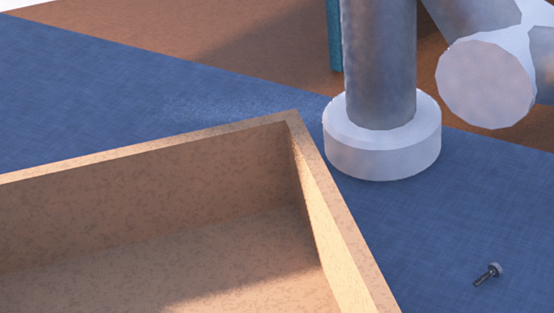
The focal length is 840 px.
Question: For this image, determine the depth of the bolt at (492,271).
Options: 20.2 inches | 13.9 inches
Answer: 20.2 inches

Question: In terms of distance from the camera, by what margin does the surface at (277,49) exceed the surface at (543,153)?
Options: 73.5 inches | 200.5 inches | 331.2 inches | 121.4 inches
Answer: 73.5 inches

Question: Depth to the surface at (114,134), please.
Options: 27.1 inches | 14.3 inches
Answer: 27.1 inches

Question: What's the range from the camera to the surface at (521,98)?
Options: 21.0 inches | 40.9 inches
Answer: 21.0 inches

